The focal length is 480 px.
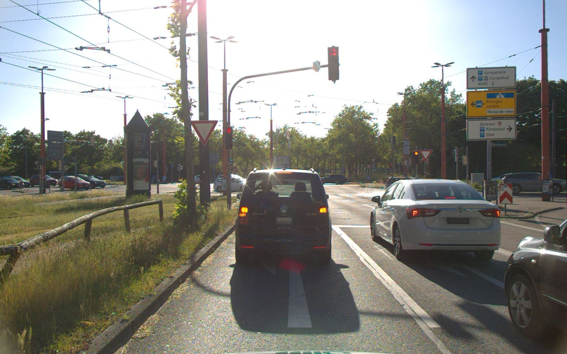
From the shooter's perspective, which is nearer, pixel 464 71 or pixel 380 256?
pixel 380 256

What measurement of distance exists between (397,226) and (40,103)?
1971 inches

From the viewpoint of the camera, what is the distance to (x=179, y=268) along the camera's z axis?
23.7 feet

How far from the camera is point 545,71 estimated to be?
96.8 feet

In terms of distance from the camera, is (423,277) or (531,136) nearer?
(423,277)

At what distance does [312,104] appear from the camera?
36.8m

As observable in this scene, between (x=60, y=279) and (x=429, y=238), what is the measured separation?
5.70 m

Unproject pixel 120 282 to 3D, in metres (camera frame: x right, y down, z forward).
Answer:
(-2.11, 1.31, 6.02)

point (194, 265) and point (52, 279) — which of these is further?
point (194, 265)

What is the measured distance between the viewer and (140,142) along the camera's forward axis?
29846 millimetres

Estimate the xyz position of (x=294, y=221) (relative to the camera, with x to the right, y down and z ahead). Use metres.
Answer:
(0.10, 0.75, 8.01)

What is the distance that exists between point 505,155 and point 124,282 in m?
69.6

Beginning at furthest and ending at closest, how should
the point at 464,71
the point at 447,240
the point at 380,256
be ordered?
1. the point at 464,71
2. the point at 380,256
3. the point at 447,240

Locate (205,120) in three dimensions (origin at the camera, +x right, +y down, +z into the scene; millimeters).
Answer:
(-2498, -1560, 14484)

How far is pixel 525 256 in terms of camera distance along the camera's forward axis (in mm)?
4787

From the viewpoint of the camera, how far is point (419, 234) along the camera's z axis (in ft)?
27.0

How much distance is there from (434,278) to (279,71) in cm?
1170

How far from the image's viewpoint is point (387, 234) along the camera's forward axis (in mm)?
10345

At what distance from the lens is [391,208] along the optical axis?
980 centimetres

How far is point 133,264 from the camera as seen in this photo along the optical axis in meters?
6.99

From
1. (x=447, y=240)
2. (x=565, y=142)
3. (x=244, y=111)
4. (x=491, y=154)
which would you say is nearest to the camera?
(x=447, y=240)

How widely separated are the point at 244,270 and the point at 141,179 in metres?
23.6

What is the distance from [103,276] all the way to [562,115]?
67395 millimetres
